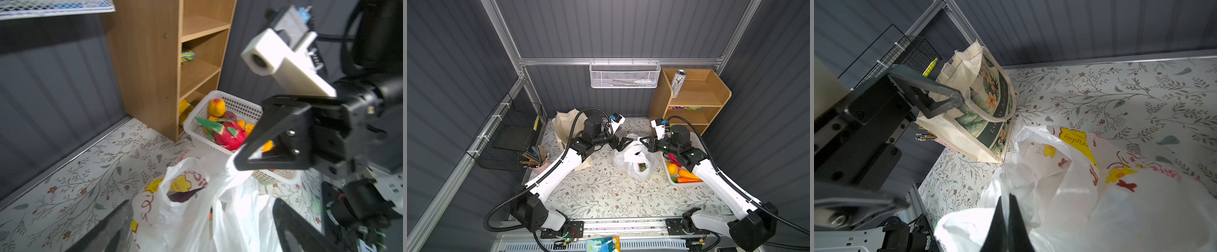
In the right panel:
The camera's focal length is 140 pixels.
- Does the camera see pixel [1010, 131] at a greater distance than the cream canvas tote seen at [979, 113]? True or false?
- True.
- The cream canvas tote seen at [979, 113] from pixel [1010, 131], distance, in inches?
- 7.8in.
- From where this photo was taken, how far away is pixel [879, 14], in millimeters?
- 504mm.
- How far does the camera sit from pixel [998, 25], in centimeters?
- 60.7cm.
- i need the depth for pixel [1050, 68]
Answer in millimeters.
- 573mm.
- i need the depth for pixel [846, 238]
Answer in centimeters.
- 32.5cm.
